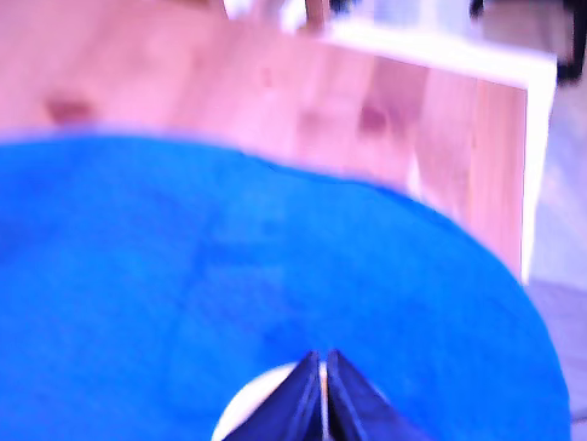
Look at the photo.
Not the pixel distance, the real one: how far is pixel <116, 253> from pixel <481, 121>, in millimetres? about 295 mm
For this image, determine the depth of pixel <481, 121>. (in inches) about 17.3 in
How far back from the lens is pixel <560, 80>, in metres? about 1.593 m
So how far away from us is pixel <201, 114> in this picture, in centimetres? about 42.0 cm
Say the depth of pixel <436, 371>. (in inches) about 11.6 in
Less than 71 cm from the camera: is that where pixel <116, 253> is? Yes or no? yes
